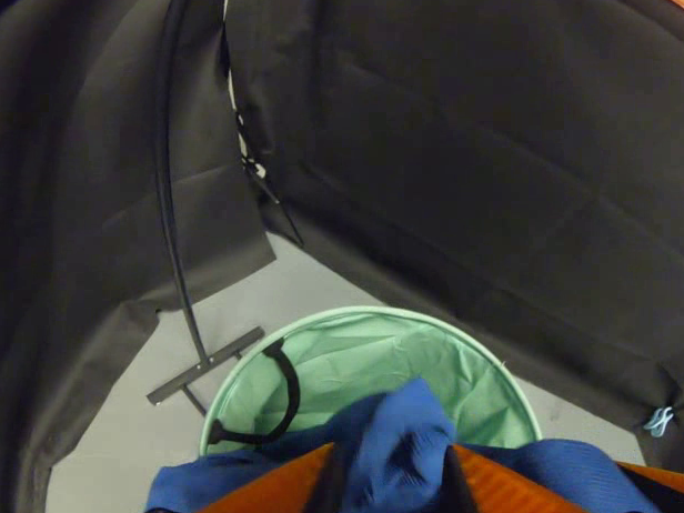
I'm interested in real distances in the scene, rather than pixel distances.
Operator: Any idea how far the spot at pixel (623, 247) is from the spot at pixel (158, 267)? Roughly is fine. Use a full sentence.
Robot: The spot at pixel (623, 247) and the spot at pixel (158, 267) sit about 97 centimeters from each other.
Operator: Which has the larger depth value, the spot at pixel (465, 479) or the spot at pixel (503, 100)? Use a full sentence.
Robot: Of the spot at pixel (465, 479) and the spot at pixel (503, 100), the camera is farther from the spot at pixel (503, 100).
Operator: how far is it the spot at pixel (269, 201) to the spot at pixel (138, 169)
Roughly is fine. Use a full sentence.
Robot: The actual distance between the spot at pixel (269, 201) and the spot at pixel (138, 169) is close to 36 centimeters.
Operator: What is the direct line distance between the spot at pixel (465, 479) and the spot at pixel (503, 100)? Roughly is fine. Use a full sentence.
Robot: A string stretched from the spot at pixel (465, 479) to the spot at pixel (503, 100) would measure 55 centimeters.
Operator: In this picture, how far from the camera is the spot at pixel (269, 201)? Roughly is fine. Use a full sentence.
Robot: Seen from the camera, the spot at pixel (269, 201) lies at a depth of 86 centimeters.
